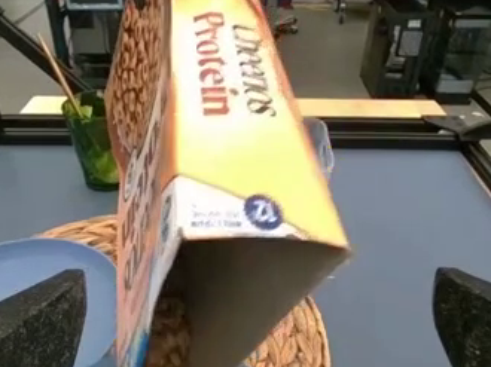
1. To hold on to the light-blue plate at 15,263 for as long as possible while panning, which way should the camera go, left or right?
left
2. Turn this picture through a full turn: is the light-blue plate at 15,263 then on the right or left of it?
left
